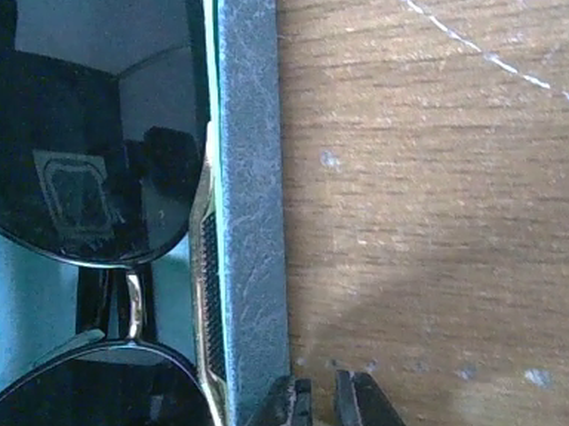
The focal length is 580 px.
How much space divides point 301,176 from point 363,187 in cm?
1.2

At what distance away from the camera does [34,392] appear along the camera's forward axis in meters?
0.107

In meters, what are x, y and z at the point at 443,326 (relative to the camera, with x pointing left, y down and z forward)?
(-0.025, 0.017, 0.088)

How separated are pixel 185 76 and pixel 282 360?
2.06 inches

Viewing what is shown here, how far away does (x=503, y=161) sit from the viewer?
82mm

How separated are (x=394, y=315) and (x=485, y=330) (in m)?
0.014

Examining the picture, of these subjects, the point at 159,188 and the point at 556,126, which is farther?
the point at 159,188

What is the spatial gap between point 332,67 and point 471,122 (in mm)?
26

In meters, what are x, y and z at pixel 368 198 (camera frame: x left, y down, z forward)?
(-0.014, -0.002, 0.094)

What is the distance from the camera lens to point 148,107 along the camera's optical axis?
10.5cm

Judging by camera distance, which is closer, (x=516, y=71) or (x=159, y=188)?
(x=516, y=71)

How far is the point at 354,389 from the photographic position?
0.084m

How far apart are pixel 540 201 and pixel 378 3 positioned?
0.040m

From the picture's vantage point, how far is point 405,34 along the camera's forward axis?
8.9 cm

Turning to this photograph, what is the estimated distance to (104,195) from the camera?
0.108 m

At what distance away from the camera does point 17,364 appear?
0.128m

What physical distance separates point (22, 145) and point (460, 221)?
0.079 m

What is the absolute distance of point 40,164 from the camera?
0.358 feet

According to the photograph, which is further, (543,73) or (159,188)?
(159,188)

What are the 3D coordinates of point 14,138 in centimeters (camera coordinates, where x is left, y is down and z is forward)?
(5.0, -1.4, 10.9)

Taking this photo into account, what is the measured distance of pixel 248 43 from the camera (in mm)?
94
